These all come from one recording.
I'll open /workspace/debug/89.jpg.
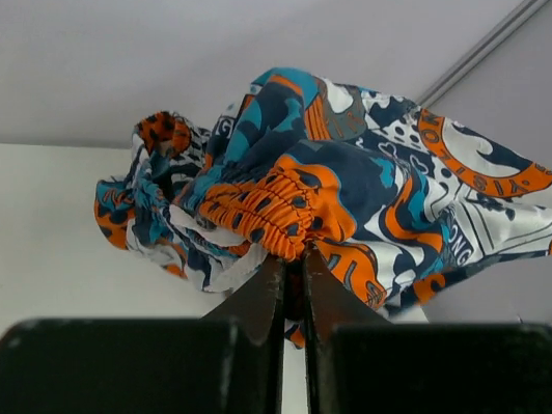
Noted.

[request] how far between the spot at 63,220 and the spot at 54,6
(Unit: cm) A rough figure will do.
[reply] 29
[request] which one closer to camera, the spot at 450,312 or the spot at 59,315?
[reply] spot at 59,315
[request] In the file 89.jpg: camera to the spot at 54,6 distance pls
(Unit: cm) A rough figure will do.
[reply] 46
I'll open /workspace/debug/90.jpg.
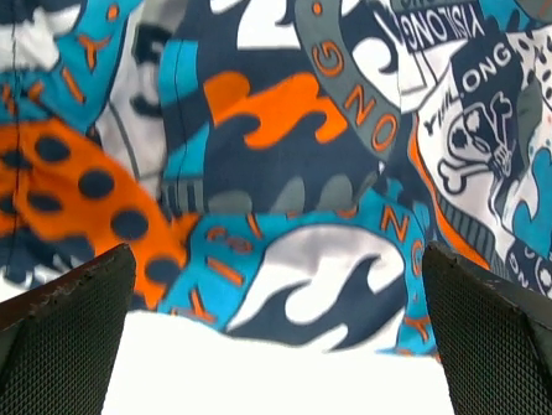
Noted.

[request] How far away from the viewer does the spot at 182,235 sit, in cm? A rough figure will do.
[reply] 21
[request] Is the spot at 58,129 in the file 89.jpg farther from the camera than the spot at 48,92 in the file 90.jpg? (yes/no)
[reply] Yes
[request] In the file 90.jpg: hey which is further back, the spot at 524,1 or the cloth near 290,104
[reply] spot at 524,1
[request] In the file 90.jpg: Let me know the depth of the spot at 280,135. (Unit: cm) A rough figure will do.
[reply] 23
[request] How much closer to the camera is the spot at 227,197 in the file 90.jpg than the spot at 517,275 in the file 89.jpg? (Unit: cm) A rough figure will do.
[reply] 59
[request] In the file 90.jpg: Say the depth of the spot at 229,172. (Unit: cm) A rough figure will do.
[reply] 22
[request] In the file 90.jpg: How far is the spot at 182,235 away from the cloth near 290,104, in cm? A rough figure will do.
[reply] 8
